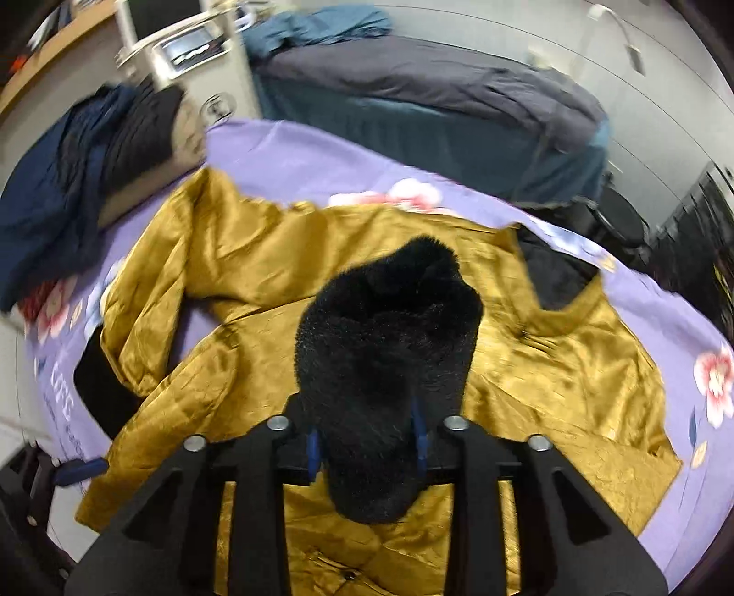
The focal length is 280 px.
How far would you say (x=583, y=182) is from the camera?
1.896 feet

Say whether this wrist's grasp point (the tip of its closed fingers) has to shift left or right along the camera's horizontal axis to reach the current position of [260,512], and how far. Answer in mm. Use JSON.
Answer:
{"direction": "left", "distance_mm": 24}

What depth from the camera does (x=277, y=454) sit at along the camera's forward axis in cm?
6.6

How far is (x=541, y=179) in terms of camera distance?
616mm

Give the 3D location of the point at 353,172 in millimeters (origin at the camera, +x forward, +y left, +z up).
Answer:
(372, 17, 179)

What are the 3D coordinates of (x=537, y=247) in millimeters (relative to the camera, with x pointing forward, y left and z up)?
(291, -206, 62)

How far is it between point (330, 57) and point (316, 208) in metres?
0.998

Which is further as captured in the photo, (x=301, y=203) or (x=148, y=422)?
(x=301, y=203)

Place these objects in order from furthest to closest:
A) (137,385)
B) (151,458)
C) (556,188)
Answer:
(556,188) → (137,385) → (151,458)

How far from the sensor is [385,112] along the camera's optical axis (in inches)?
29.89

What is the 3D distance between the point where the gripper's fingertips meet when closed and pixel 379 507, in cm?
6.1

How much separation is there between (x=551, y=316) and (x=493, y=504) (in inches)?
9.38

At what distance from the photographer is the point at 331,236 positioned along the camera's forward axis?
0.293 m

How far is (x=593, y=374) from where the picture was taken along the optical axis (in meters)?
0.207

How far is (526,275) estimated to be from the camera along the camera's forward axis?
10.45 inches

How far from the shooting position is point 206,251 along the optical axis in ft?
0.838

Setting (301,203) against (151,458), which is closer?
(151,458)

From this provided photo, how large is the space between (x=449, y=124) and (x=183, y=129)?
0.650 meters

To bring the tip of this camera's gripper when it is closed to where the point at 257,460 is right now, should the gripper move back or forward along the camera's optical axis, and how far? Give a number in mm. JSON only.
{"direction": "back", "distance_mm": 69}

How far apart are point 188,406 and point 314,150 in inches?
15.34

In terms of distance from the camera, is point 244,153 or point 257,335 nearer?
point 257,335

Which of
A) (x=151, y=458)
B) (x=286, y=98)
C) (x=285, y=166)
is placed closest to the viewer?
(x=151, y=458)

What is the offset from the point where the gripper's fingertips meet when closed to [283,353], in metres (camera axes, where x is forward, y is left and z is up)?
(0.103, 0.071, -0.011)

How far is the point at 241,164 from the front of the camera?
0.402 metres

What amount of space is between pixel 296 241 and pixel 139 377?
0.722 ft

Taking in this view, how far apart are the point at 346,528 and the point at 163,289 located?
0.281 metres

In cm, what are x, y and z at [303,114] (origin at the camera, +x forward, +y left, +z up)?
(105.5, 27.9, 82.5)
